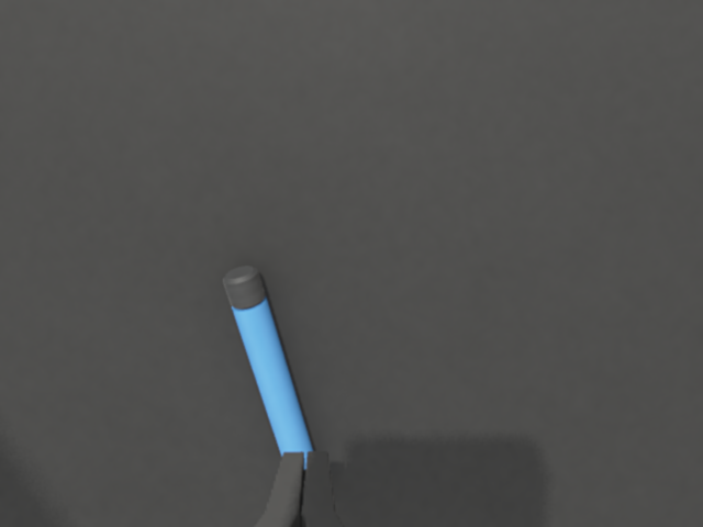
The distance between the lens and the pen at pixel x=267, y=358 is 0.156 m.
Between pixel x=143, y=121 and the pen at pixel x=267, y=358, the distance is 0.070 m.
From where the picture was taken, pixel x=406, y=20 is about 0.129 m away.
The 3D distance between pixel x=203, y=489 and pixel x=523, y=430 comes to 0.108 m.
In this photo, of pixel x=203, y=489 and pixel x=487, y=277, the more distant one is pixel x=203, y=489.
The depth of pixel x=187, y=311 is 0.161 m.
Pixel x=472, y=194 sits 0.146 m from the camera.
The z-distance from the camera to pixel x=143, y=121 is 0.139 m.
